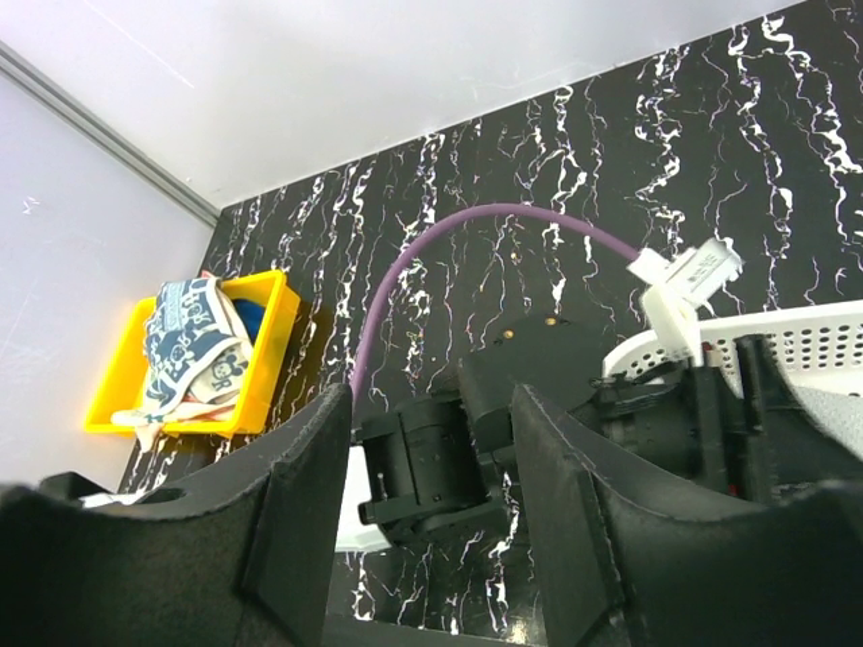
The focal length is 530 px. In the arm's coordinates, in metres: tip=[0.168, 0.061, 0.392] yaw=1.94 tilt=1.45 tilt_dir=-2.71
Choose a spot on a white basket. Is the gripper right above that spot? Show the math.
White basket: at (816, 340)
Where the gripper would land: (663, 567)
Offset right in the image ≈ 0.155 m
Offset up in the image ≈ 0.142 m
Image right, in the arm's axes = (cos(yaw), sin(yaw)) = (cos(1.94), sin(1.94)) = (-0.361, 0.933)
Image up, in the arm's axes = (-sin(yaw), cos(yaw)) = (-0.933, -0.361)
Move = offset right × image right + offset up × image up = 0.155 × (-0.361, 0.933) + 0.142 × (-0.933, -0.361) = (-0.188, 0.093) m
Goal = tip + move = (0.168, 0.061) + (-0.188, 0.093) = (-0.020, 0.154) m
Length of the move = √((-0.188)² + 0.093²) = 0.210 m
Lined up (within 0.02 m)? 0.210 ≥ 0.02, so no
